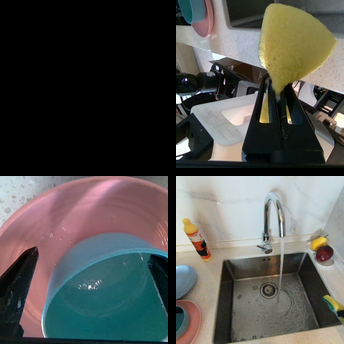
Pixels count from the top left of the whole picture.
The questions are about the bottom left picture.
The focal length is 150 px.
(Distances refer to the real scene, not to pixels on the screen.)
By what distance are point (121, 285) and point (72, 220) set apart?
8.6 centimetres

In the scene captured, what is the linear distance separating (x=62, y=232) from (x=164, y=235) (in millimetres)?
105

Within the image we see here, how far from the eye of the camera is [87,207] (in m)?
0.139

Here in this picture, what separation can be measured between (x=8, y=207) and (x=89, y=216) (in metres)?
0.071

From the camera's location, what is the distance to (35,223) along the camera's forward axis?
0.136 meters

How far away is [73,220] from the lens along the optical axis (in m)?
0.143

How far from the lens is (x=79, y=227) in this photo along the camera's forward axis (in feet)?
0.484

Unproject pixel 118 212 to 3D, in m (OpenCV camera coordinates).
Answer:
(0.032, -0.045, 0.146)

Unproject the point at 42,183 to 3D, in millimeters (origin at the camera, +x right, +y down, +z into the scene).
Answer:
(-34, -63, 124)

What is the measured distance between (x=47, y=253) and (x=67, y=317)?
69 millimetres

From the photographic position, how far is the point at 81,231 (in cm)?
14.9

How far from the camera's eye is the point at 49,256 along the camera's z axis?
153 mm

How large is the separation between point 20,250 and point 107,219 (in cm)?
8.8

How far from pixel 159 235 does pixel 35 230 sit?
124 millimetres

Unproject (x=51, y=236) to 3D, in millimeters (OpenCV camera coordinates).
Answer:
(-31, -23, 146)

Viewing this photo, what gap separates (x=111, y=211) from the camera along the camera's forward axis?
0.475 ft

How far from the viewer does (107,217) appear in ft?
0.481

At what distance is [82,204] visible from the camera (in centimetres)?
13.6
